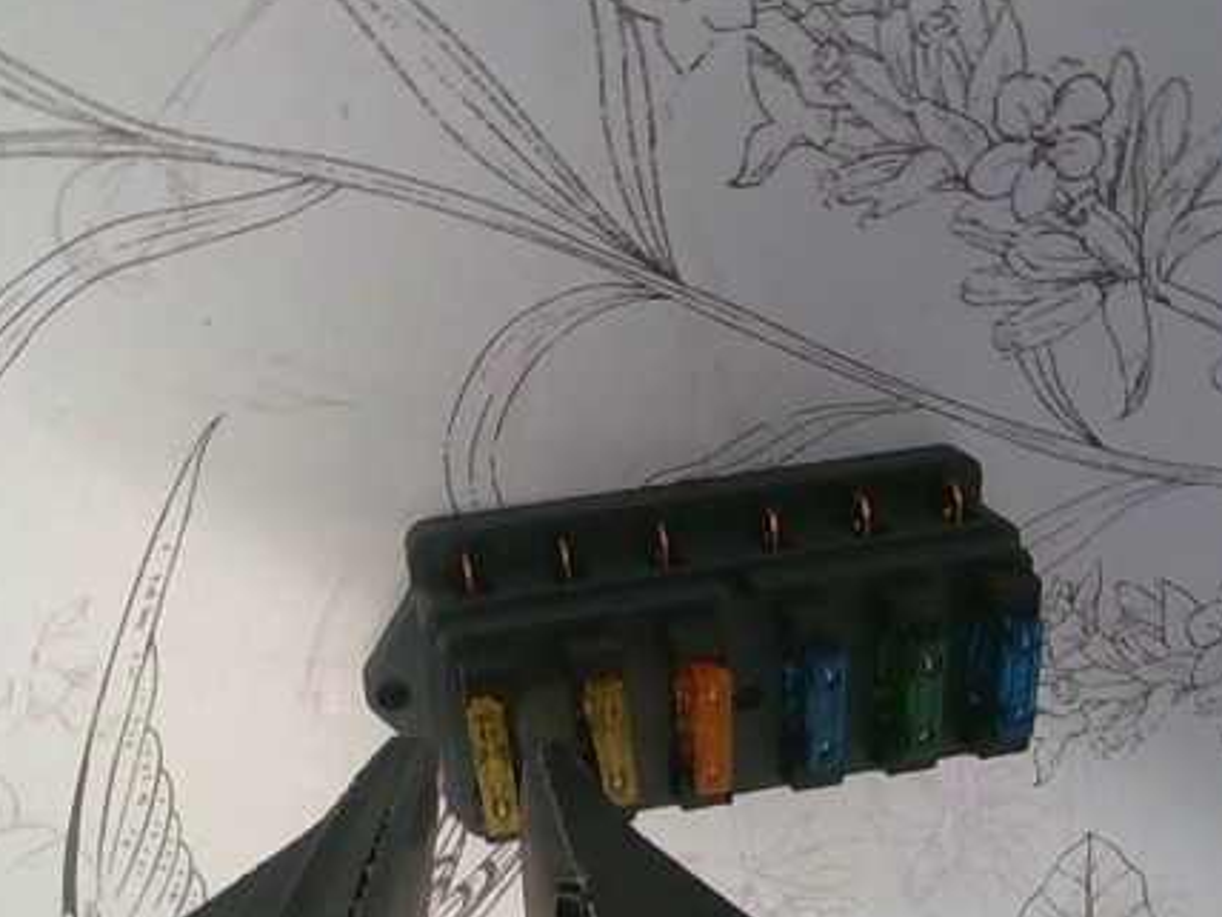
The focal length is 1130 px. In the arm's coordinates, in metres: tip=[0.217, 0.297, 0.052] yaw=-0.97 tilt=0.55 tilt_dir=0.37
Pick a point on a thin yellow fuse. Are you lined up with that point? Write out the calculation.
Thin yellow fuse: pixel (489, 729)
Going straight down, the gripper lands at: (442, 719)
Gap right in the picture ≈ 0.007 m
Gap up in the picture ≈ -0.001 m
Picture right, in the arm's axes = (cos(yaw), sin(yaw)) = (cos(-0.97), sin(-0.97)) = (0.565, -0.825)
Picture up, in the arm's axes = (-sin(yaw), cos(yaw)) = (0.825, 0.565)
Move = gap right × picture right + gap up × picture up = 0.007 × (0.565, -0.825) + (-0.001) × (0.825, 0.565) = (0.003, -0.006) m
Goal = tip + move = (0.217, 0.297) + (0.003, -0.006) = (0.220, 0.291) m
Distance to move = √(0.003² + (-0.006)²) = 0.007 m
Lined up (within 0.02 m)? 0.007 < 0.02, so yes
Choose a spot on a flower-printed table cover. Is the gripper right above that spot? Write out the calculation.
Flower-printed table cover: pixel (49, 309)
Going straight down, the gripper lands at: (442, 719)
Gap right in the picture ≈ -0.054 m
Gap up in the picture ≈ 0.056 m
Picture right, in the arm's axes = (cos(yaw), sin(yaw)) = (cos(-0.97), sin(-0.97)) = (0.565, -0.825)
Picture up, in the arm's axes = (-sin(yaw), cos(yaw)) = (0.825, 0.565)
Move = gap right × picture right + gap up × picture up = -0.054 × (0.565, -0.825) + 0.056 × (0.825, 0.565) = (0.016, 0.076) m
Goal = tip + move = (0.217, 0.297) + (0.016, 0.076) = (0.233, 0.373) m
Distance to move = √(0.016² + 0.076²) = 0.078 m
Lined up (within 0.02 m)? 0.078 ≥ 0.02, so no
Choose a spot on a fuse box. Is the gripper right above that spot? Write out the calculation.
Fuse box: pixel (817, 624)
Going straight down, the gripper lands at: (442, 719)
Gap right in the picture ≈ 0.054 m
Gap up in the picture ≈ 0.013 m
Picture right, in the arm's axes = (cos(yaw), sin(yaw)) = (cos(-0.97), sin(-0.97)) = (0.565, -0.825)
Picture up, in the arm's axes = (-sin(yaw), cos(yaw)) = (0.825, 0.565)
Move = gap right × picture right + gap up × picture up = 0.054 × (0.565, -0.825) + 0.013 × (0.825, 0.565) = (0.041, -0.037) m
Goal = tip + move = (0.217, 0.297) + (0.041, -0.037) = (0.258, 0.260) m
Distance to move = √(0.041² + (-0.037)²) = 0.055 m
Lined up (within 0.02 m)? 0.055 ≥ 0.02, so no
